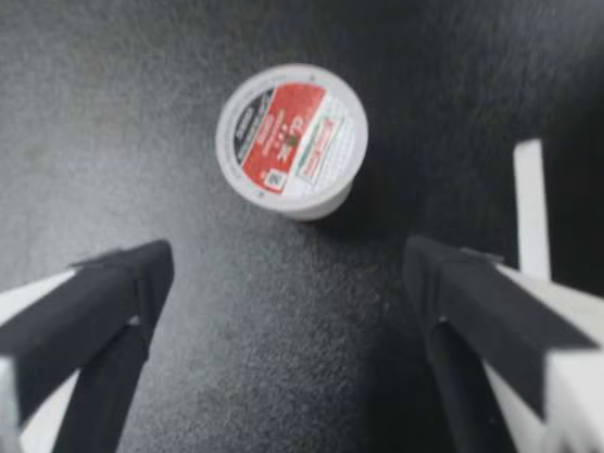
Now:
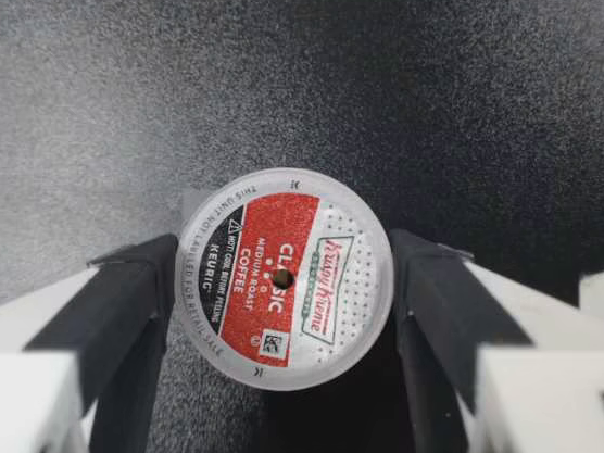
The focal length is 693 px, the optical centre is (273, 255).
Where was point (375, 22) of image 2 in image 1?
out of view
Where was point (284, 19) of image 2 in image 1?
out of view
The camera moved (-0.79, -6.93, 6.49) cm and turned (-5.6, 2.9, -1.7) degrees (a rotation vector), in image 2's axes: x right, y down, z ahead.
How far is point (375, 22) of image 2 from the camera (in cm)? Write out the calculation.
Match in image 1: out of view, so can't triangulate
Depth ≈ 19.4 cm
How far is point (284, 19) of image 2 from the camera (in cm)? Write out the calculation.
Match in image 1: out of view, so can't triangulate
Depth ≈ 19.7 cm
